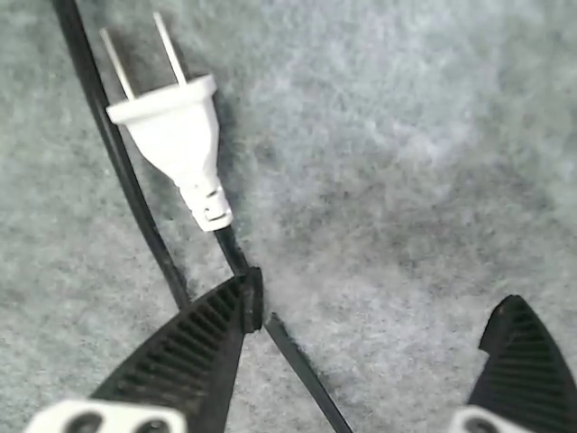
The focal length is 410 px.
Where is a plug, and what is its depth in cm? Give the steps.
Position in the image: (171, 121)
Edges: (139, 149), (216, 85)
Span in the image = √((216 − 139)² + (149 − 85)²) = 100 px
True span ≈ 2.3 cm
Distance from the camera = focal length × true span ÷ span in the image = 410 × 2.3 ÷ 100 = 9.4 cm
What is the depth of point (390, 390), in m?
0.151
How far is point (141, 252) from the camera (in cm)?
12.4
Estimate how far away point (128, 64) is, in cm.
9.7
